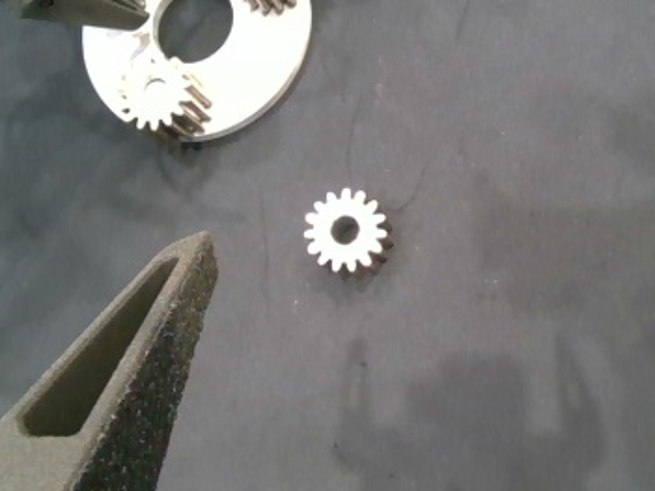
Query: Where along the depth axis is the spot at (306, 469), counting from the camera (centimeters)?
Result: From the viewpoint of this photo, the spot at (306, 469) is 31.1 centimeters away.
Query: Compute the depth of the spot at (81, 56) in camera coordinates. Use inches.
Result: In this image, the depth of the spot at (81, 56) is roughly 15.2 inches.
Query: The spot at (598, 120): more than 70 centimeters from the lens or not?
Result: nope
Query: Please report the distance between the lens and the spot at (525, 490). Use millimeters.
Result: Measured from the camera, the spot at (525, 490) is 282 millimeters away.
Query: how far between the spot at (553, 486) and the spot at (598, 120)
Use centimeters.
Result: A string stretched from the spot at (553, 486) to the spot at (598, 120) would measure 18.7 centimeters.
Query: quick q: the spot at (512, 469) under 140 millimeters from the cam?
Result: nope
